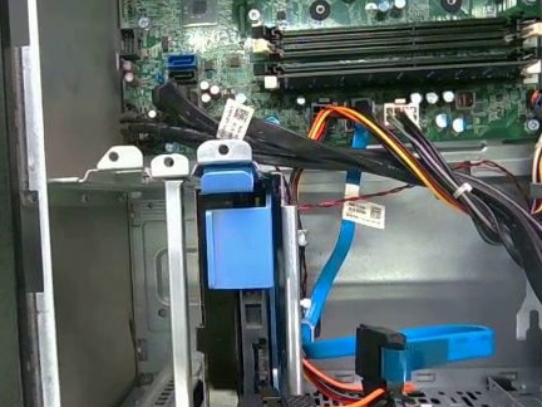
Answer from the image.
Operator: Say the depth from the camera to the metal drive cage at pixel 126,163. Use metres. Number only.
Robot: 0.160
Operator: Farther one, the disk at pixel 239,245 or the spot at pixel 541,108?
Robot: spot at pixel 541,108
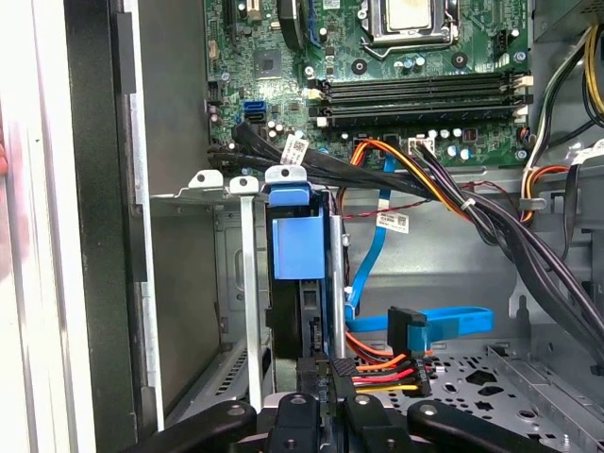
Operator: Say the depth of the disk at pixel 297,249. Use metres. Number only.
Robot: 0.158
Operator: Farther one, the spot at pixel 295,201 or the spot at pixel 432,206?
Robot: spot at pixel 432,206
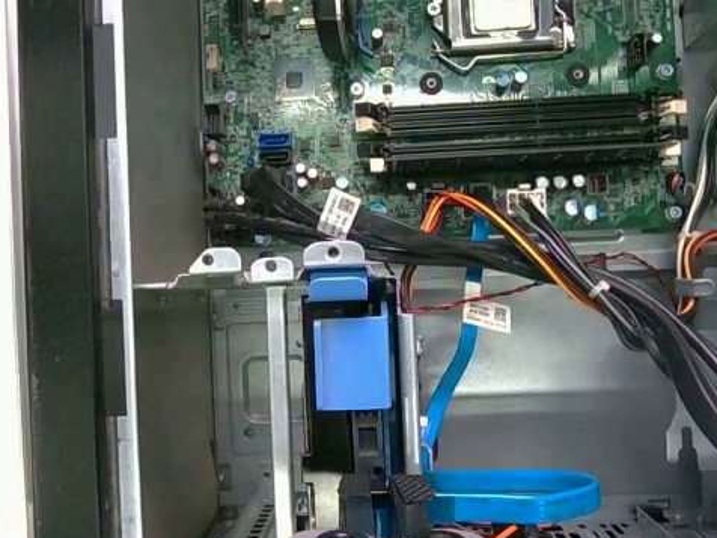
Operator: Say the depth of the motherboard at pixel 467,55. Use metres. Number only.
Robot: 0.312
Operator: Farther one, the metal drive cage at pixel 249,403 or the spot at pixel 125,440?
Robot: metal drive cage at pixel 249,403
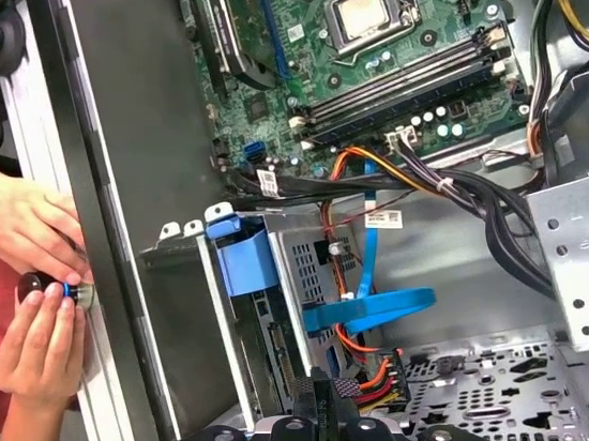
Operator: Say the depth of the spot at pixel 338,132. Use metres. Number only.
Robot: 0.316
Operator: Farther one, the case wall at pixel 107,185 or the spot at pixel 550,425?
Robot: case wall at pixel 107,185
